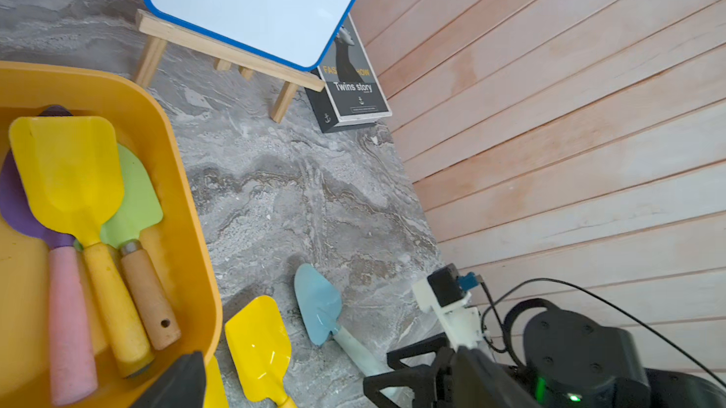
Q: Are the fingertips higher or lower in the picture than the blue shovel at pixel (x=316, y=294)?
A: lower
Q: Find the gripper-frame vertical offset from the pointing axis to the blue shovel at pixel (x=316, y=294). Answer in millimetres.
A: 221 millimetres down
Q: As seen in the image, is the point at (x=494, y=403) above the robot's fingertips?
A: no
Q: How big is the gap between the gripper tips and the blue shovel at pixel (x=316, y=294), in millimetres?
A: 328 millimetres
